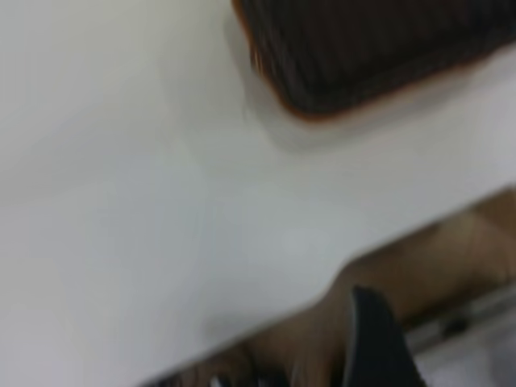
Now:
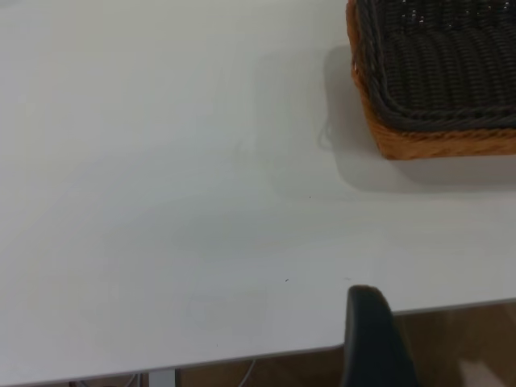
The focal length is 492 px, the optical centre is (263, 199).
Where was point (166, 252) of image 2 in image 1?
[145, 280]
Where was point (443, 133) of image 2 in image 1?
[357, 101]
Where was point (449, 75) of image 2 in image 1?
[350, 16]
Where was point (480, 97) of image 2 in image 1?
[385, 33]
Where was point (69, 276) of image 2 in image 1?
[68, 331]
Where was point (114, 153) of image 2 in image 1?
[58, 201]
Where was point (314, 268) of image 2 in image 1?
[280, 249]
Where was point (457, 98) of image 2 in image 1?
[364, 41]
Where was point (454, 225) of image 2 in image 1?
[390, 164]
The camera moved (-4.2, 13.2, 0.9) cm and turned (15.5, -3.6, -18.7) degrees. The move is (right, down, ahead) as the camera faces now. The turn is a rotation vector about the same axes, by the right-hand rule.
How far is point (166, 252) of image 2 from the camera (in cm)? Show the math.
In image 1: (145, 280)
Lens distortion: small
With the camera's turn undone = (145, 280) rotated by (-15.5, 3.6, 18.7) degrees = (126, 380)
Parallax in y = 380 - 252 = 128 px
Pixels from centre = 380 - 199 = 181 px
Depth = (focal length * move down - pixels from centre * move ahead) / parallax = (492 * 13.2 - 181 * 0.9) / 128 = (6494.4 - 162.9) / 128 = 6331.5 / 128 = 49.5 cm
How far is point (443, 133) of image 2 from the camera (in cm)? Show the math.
In image 1: (357, 101)
Lens distortion: small
With the camera's turn undone = (357, 101) rotated by (-15.5, 3.6, 18.7) degrees = (393, 273)
Parallax in y = 273 - 133 = 140 px
Pixels from centre = 273 - 199 = 74 px
Depth = (focal length * move down - pixels from centre * move ahead) / parallax = (492 * 13.2 - 74 * 0.9) / 140 = (6494.4 - 66.6) / 140 = 6427.8 / 140 = 45.9 cm
